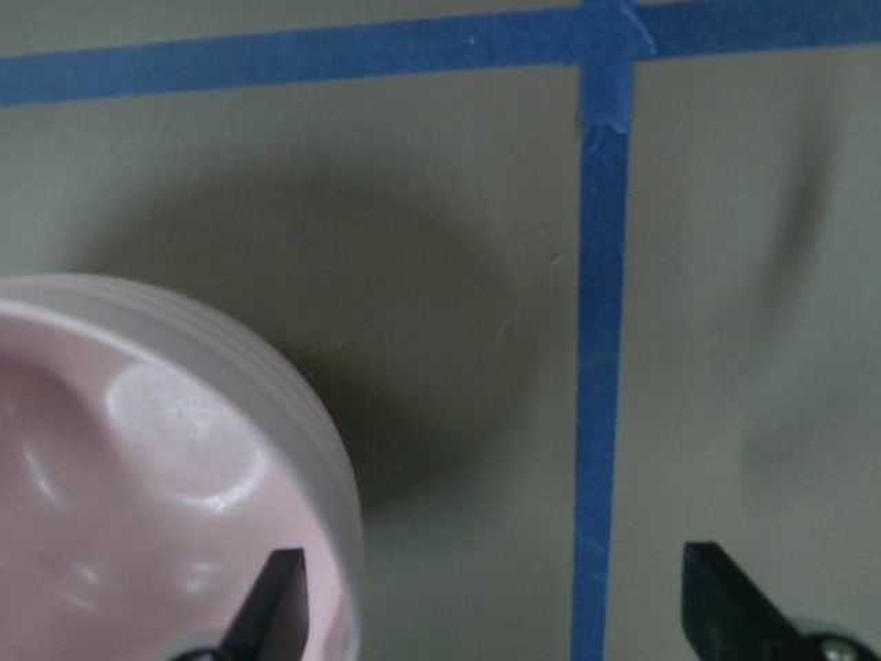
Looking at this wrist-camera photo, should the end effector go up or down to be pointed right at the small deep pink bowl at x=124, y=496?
The gripper should go up.
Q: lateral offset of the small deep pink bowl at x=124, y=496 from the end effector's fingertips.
Just about 0.100 metres to the left.
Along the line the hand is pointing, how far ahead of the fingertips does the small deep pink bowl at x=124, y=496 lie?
I'd say 0.016 metres.
